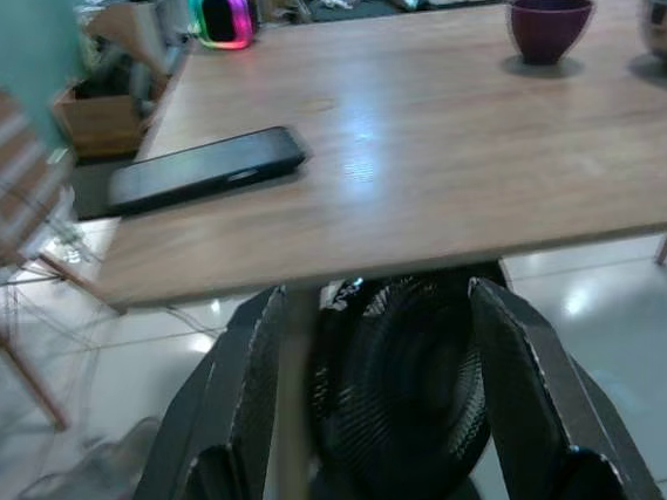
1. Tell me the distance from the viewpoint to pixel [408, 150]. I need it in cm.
38.1 cm.
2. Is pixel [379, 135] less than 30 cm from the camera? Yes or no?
No.
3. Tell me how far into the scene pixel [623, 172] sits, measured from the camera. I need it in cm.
32.9 cm.
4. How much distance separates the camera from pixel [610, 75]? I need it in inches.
19.0 in.
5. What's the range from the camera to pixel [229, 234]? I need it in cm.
30.3 cm.
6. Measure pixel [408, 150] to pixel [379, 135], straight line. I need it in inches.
1.6 in.
